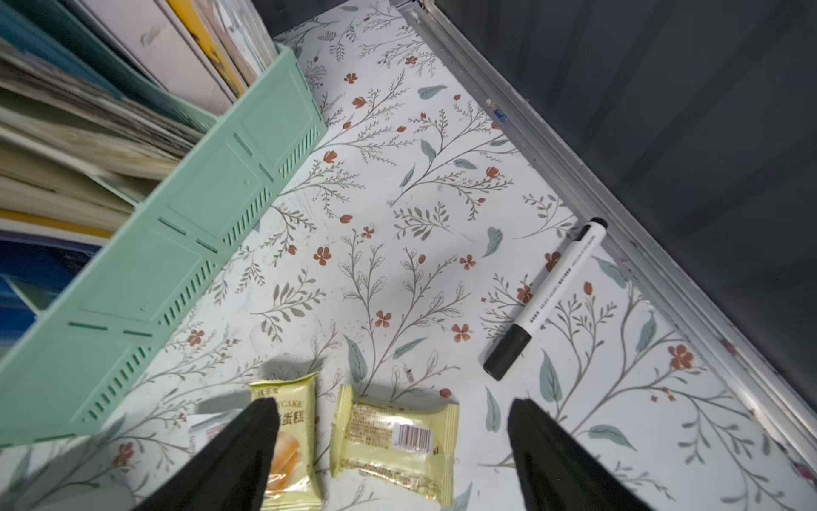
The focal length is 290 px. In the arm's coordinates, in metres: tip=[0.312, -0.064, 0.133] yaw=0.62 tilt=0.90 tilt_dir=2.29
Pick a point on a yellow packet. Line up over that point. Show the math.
Yellow packet: at (394, 435)
Spot straight below the gripper: (419, 402)
Offset right in the image ≈ -0.018 m
Offset up in the image ≈ -0.020 m
Image right, in the arm's axes = (cos(yaw), sin(yaw)) = (cos(0.62), sin(0.62)) = (0.814, 0.581)
Image up, in the arm's axes = (-sin(yaw), cos(yaw)) = (-0.581, 0.814)
Move = offset right · image right + offset up · image up = -0.018 · (0.814, 0.581) + (-0.020) · (-0.581, 0.814) = (-0.003, -0.027) m
Goal = tip + move = (0.312, -0.064) + (-0.003, -0.027) = (0.309, -0.091) m
Distance to move = √((-0.003)² + (-0.027)²) = 0.027 m
Lined up before moving (within 0.02 m)? 0.027 ≥ 0.02, so no
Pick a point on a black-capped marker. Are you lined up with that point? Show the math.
Black-capped marker: at (547, 301)
Spot straight below the gripper: (419, 402)
Offset right in the image ≈ 0.097 m
Offset up in the image ≈ 0.063 m
Image right, in the arm's axes = (cos(yaw), sin(yaw)) = (cos(0.62), sin(0.62)) = (0.814, 0.581)
Image up, in the arm's axes = (-sin(yaw), cos(yaw)) = (-0.581, 0.814)
Move = offset right · image right + offset up · image up = 0.097 · (0.814, 0.581) + 0.063 · (-0.581, 0.814) = (0.042, 0.108) m
Goal = tip + move = (0.312, -0.064) + (0.042, 0.108) = (0.354, 0.044) m
Distance to move = √(0.042² + 0.108²) = 0.116 m
Lined up (within 0.02 m)? 0.116 ≥ 0.02, so no
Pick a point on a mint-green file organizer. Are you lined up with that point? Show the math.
Mint-green file organizer: at (177, 248)
Spot straight below the gripper: (419, 402)
Offset right in the image ≈ -0.186 m
Offset up in the image ≈ 0.102 m
Image right, in the arm's axes = (cos(yaw), sin(yaw)) = (cos(0.62), sin(0.62)) = (0.814, 0.581)
Image up, in the arm's axes = (-sin(yaw), cos(yaw)) = (-0.581, 0.814)
Move = offset right · image right + offset up · image up = -0.186 · (0.814, 0.581) + 0.102 · (-0.581, 0.814) = (-0.211, -0.025) m
Goal = tip + move = (0.312, -0.064) + (-0.211, -0.025) = (0.101, -0.089) m
Distance to move = √((-0.211)² + (-0.025)²) = 0.212 m
Lined up (within 0.02 m)? 0.212 ≥ 0.02, so no
